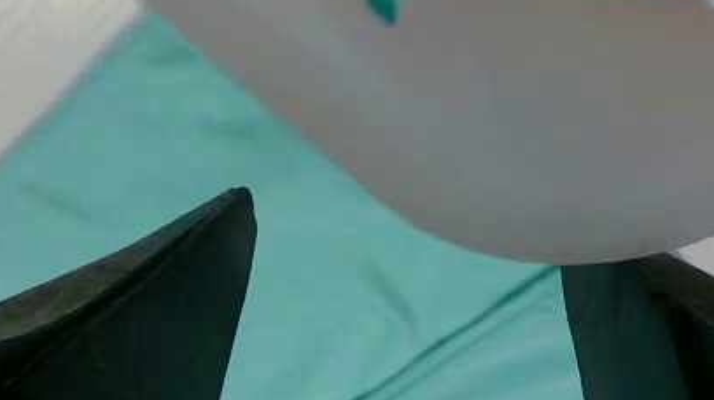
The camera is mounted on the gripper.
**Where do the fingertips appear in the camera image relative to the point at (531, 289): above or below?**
above

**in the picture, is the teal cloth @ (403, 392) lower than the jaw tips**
yes

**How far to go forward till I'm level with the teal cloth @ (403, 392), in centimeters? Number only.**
2.8

